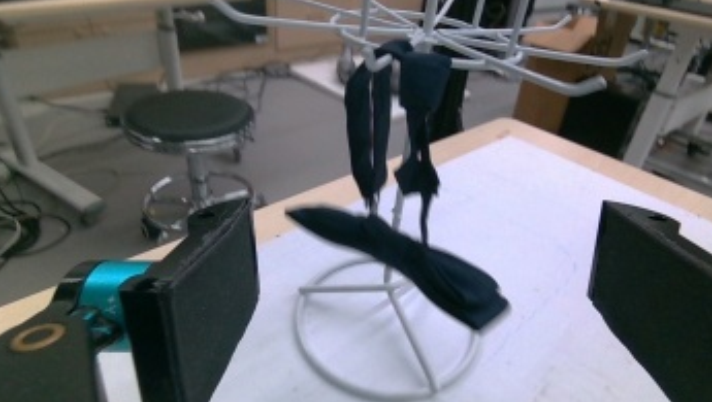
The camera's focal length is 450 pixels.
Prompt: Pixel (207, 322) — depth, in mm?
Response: 76 mm

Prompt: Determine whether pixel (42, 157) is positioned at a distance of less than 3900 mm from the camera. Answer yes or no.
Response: yes

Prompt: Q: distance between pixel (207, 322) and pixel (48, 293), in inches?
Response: 14.1 in

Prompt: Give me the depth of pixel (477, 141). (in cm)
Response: 65.9 cm

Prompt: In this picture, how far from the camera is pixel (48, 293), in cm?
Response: 35.8 cm

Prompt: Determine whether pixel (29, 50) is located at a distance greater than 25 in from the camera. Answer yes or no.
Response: yes

